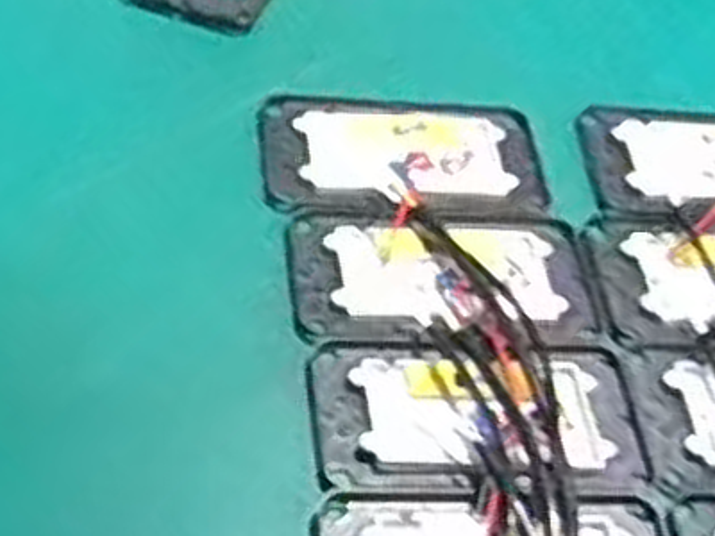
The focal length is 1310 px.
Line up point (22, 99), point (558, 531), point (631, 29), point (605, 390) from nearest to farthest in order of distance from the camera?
point (558, 531), point (605, 390), point (22, 99), point (631, 29)

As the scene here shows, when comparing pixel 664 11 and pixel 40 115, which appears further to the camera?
pixel 664 11

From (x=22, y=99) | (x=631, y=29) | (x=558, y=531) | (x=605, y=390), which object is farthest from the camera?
(x=631, y=29)

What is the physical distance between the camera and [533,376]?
2.137ft

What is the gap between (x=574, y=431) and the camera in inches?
25.20

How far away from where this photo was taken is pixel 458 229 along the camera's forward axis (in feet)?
2.341

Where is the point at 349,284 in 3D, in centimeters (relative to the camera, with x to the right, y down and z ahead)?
(-0.5, 0.9, 68.1)

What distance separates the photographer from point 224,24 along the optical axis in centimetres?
80.7

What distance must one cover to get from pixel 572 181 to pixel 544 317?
0.109m

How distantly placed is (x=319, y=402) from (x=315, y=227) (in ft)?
0.378

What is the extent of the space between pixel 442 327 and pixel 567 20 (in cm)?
32.5

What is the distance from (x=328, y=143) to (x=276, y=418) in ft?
0.618

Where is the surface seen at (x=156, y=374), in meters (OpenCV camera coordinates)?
(-0.100, 0.053, 0.646)

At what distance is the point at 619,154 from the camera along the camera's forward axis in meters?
0.788

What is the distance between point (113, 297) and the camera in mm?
669

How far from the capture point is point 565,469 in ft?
2.028

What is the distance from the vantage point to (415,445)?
618mm

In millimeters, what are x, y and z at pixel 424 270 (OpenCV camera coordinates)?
(34, 2, 690)

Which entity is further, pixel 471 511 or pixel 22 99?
pixel 22 99

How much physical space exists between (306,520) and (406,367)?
0.103m

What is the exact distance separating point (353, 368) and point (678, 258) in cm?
20.2

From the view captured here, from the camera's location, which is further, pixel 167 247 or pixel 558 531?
pixel 167 247

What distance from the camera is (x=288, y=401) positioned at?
2.072 feet
